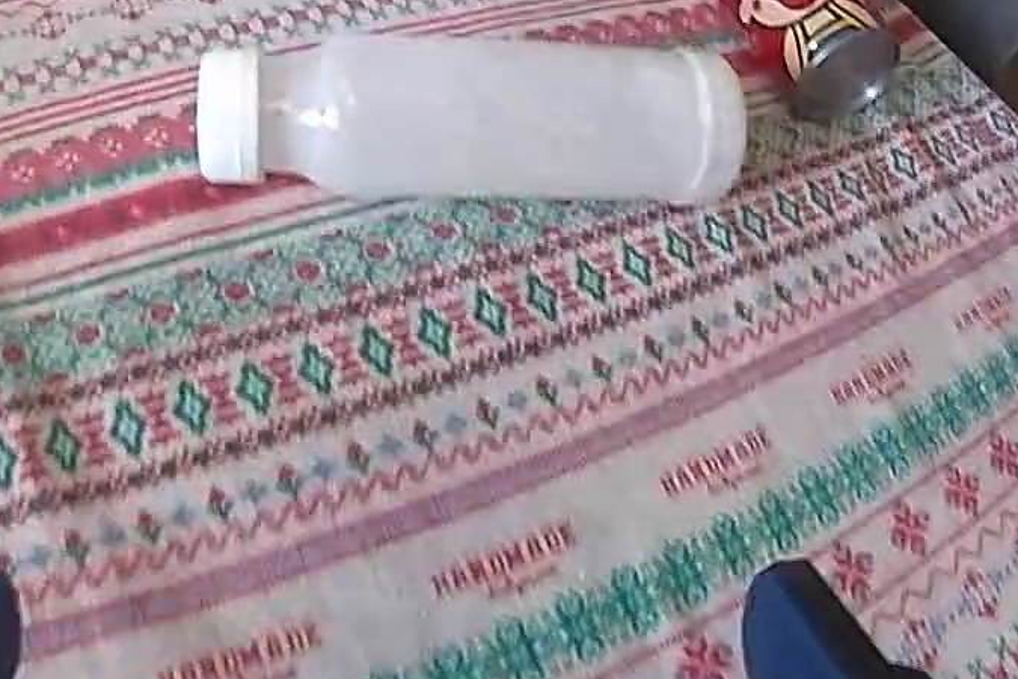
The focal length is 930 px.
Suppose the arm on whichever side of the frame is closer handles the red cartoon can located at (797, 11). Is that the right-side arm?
Yes
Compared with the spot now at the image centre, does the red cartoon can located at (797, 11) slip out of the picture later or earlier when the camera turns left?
Earlier
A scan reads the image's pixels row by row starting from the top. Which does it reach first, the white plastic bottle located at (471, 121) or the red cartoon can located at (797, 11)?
The red cartoon can
